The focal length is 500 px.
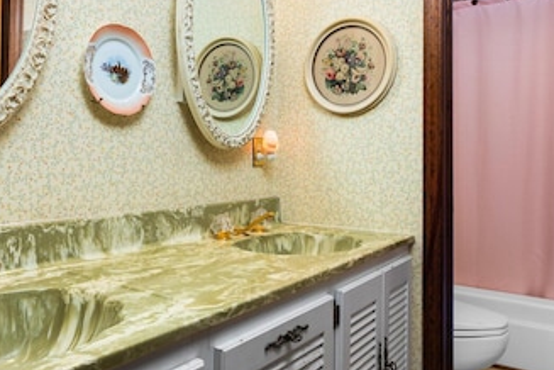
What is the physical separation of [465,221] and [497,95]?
772 millimetres

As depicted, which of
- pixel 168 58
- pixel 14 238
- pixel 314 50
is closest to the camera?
pixel 14 238

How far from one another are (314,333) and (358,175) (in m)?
0.89

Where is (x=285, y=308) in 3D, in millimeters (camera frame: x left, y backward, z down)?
(-16, -1248, 294)

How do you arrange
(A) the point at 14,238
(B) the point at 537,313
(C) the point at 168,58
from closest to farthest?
(A) the point at 14,238
(C) the point at 168,58
(B) the point at 537,313

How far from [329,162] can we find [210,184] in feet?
1.73

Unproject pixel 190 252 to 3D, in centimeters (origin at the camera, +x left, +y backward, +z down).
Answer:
(28, -159, 21)

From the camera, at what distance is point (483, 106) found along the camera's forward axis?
310 cm

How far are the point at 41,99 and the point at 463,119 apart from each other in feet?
8.41

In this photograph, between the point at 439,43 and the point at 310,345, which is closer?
the point at 310,345

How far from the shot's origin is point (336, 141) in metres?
2.12

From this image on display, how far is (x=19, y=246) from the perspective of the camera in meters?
1.24

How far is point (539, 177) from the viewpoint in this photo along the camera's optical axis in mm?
2954

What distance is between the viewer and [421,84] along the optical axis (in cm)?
192

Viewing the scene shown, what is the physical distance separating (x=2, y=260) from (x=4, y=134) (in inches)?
12.2

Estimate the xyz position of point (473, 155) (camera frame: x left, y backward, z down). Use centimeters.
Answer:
(-117, -313, -19)

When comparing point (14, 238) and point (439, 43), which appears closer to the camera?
point (14, 238)

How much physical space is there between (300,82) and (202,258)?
3.39 ft

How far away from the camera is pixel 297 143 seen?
87.5 inches

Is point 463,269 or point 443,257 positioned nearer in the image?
point 443,257

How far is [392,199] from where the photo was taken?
2.00 meters

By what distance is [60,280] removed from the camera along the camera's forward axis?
116cm

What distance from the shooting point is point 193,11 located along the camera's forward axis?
174cm
